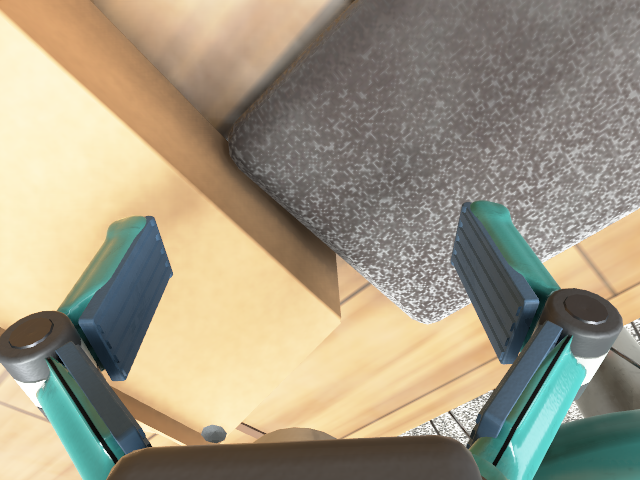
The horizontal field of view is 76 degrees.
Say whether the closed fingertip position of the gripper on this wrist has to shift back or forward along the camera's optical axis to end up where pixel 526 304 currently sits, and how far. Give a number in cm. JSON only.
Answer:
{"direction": "back", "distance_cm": 4.2}

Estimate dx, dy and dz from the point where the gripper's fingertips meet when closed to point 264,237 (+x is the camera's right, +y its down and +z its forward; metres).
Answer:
(-0.022, 0.000, 0.048)

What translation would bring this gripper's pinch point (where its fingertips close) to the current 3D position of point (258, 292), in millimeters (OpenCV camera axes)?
(-24, 24, 46)

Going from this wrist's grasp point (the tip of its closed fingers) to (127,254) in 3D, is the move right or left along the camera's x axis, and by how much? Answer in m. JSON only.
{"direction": "left", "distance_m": 0.050}

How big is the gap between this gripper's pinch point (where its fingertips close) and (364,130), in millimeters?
63

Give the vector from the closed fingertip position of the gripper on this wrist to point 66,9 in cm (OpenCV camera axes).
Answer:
(-9.0, -8.4, 1.4)

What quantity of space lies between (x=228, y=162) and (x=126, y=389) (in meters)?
0.110

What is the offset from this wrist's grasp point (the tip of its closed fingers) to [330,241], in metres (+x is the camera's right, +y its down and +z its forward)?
(0.009, 0.002, 0.074)

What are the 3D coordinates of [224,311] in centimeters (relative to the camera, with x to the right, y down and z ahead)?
(-4.2, 3.2, 18.0)

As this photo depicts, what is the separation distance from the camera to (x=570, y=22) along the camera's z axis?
0.495 ft

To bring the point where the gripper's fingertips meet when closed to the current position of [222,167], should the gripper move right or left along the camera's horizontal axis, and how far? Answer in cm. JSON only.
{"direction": "left", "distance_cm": 4.1}

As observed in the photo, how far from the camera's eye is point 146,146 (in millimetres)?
148

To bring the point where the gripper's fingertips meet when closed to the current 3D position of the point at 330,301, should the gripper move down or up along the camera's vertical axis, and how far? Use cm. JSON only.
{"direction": "down", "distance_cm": 3.2}

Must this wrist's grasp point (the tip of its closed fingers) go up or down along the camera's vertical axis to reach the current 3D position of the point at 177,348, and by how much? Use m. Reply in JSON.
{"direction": "down", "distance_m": 0.048}

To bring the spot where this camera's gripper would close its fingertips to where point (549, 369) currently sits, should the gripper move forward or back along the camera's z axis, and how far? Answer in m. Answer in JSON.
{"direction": "back", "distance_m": 0.057}

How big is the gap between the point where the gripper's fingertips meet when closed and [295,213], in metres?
0.067

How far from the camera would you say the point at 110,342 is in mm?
100

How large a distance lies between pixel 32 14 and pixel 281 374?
17.3 cm

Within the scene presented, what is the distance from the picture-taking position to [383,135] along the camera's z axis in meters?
0.175

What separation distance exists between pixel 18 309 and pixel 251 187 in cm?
10.5
